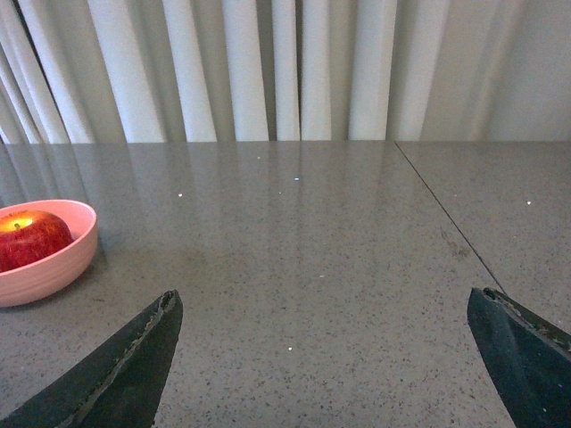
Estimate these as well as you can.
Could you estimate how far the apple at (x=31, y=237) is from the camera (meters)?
0.300 meters

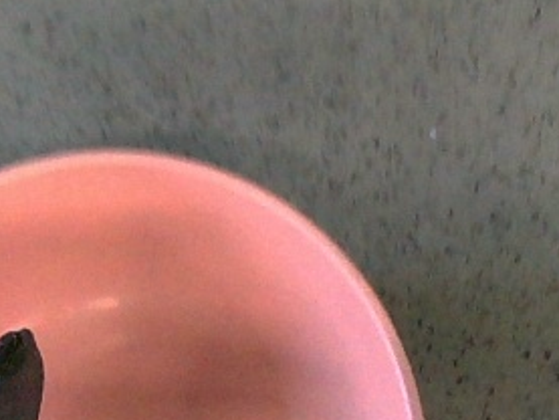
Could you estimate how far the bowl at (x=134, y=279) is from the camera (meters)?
0.204 meters

